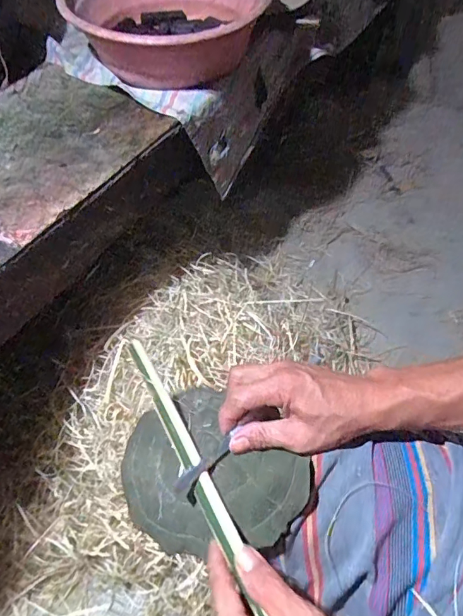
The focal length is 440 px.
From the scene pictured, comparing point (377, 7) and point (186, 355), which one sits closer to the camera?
point (186, 355)

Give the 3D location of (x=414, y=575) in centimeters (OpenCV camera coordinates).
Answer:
(14.7, 21.5, 37.3)

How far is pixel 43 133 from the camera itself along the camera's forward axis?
59.7 cm

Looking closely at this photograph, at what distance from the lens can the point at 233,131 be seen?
2.468ft

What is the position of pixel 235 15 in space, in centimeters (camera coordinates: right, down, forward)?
(0.7, -49.0, 70.6)

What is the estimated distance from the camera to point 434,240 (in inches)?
49.79

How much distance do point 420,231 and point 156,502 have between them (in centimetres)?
112.9

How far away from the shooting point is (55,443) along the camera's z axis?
2.468 ft

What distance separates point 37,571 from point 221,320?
498mm

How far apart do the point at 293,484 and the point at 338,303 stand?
75.8cm

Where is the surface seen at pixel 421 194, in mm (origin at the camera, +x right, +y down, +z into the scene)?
(598, -360, 1373)

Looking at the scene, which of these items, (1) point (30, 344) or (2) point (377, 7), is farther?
(2) point (377, 7)

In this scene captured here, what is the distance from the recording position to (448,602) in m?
0.354

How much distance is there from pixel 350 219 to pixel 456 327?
40.7cm

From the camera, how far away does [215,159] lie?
2.386ft

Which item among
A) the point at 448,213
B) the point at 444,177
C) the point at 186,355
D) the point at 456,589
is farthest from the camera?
the point at 444,177

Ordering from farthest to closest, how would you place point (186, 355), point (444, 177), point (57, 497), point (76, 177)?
1. point (444, 177)
2. point (57, 497)
3. point (186, 355)
4. point (76, 177)

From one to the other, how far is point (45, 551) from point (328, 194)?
1090 millimetres

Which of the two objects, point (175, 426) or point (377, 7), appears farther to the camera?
point (377, 7)

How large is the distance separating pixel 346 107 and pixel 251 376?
4.791ft

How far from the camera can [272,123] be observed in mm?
1287

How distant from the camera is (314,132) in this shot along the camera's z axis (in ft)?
4.335

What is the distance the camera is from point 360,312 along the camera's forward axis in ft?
3.588
